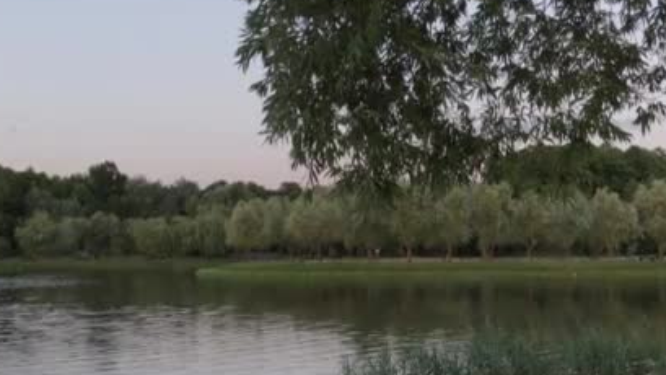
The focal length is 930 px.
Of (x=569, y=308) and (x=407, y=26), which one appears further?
(x=569, y=308)

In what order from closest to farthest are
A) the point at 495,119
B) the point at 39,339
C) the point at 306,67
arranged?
the point at 306,67 < the point at 495,119 < the point at 39,339

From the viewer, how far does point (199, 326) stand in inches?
1474

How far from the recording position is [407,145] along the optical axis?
9.05 meters

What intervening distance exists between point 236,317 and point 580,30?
3243 cm

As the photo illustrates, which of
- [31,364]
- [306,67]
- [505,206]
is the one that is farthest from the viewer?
[505,206]

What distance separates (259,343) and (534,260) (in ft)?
166

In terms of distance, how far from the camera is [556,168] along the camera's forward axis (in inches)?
405

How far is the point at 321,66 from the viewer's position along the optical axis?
25.7 ft

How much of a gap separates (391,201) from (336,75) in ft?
5.60

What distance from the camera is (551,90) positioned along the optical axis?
33.6 ft

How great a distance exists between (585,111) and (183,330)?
28189 millimetres

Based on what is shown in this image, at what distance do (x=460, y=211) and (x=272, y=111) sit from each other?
225 ft

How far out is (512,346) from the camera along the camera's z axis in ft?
47.7

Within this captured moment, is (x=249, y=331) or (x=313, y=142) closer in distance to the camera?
(x=313, y=142)

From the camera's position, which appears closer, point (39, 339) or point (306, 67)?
point (306, 67)

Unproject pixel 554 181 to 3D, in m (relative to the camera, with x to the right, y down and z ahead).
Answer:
(2.49, -0.06, 10.36)

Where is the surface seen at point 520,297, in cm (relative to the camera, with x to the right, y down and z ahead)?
(963, 565, 4727)

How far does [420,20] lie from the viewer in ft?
30.3

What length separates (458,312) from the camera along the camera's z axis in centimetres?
3968

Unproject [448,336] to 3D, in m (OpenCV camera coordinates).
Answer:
(3.81, 4.91, 30.37)

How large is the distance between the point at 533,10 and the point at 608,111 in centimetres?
142

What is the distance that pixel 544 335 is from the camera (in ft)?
94.6
